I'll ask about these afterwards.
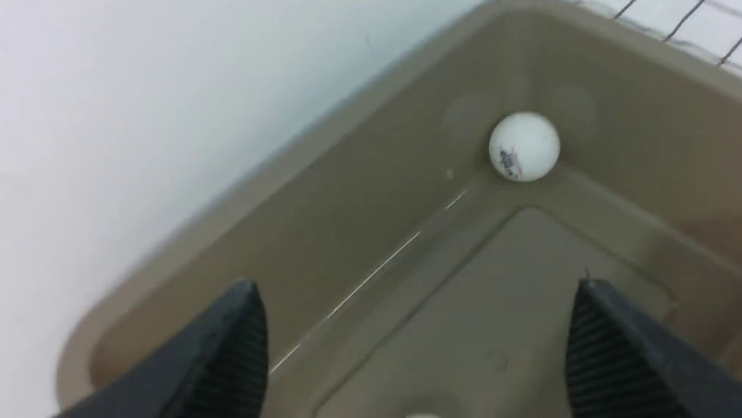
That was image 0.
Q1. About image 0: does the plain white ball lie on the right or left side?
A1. right

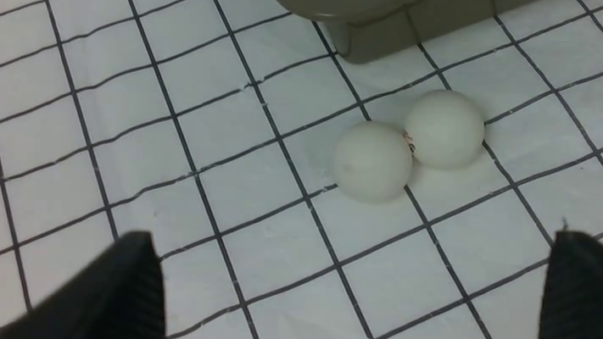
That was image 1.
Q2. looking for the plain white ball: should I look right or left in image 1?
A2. right

